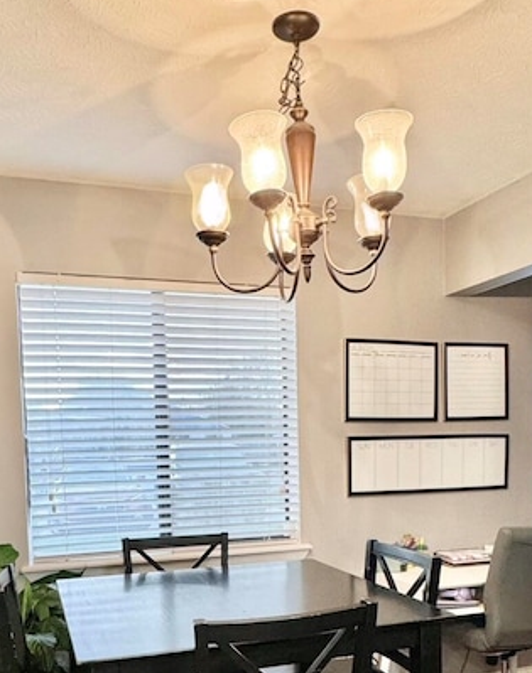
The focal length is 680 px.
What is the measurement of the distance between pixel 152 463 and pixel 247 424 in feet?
1.61

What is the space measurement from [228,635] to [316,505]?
1943 mm

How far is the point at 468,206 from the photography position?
3.45 meters

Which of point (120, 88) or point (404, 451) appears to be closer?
point (120, 88)

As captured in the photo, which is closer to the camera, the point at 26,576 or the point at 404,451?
the point at 26,576

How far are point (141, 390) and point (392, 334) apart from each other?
4.25ft

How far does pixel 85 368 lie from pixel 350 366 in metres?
1.27

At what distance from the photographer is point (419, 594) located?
277 cm

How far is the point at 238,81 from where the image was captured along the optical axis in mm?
2254

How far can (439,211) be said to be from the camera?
3.55 m

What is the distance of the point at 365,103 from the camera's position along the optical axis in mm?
2424

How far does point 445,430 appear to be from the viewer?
137 inches

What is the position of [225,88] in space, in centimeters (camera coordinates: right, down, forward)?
(-13, -75, 230)

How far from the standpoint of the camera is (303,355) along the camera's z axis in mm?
3319

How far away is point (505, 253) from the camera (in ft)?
10.4

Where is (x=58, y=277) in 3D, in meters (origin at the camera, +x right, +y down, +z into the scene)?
(-0.89, -0.23, 2.97)

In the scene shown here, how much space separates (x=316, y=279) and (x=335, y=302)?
148mm

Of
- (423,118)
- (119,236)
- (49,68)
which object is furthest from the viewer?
(119,236)

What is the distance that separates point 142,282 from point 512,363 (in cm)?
199

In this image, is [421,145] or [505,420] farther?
[505,420]

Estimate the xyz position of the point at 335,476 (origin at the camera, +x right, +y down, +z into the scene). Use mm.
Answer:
(342, 704, 3275)

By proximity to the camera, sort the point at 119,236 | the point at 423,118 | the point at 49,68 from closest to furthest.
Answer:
the point at 49,68 → the point at 423,118 → the point at 119,236

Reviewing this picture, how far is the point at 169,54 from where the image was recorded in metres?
2.10
